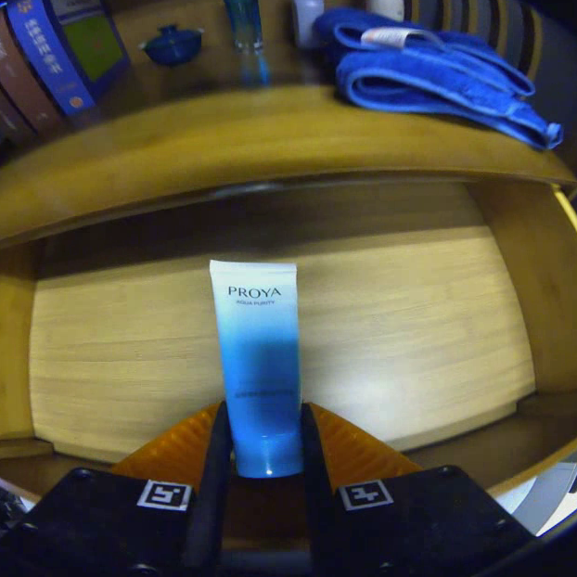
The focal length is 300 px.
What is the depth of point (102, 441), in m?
0.18
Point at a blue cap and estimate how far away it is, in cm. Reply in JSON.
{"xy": [266, 455], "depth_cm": 10.9}
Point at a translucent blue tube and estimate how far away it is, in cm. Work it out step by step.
Position in the image: (254, 288)
Opposite edges: (223, 369), (299, 366)
Size in pixels = sqrt((299 - 223)**2 + (369 - 366)**2) = 76 px
Physical size ~ 3.2 cm
Depth = focal length * physical size / size in pixels = 300 * 3.2 / 76 = 12.6 cm
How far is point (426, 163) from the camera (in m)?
0.13
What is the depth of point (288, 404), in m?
0.12
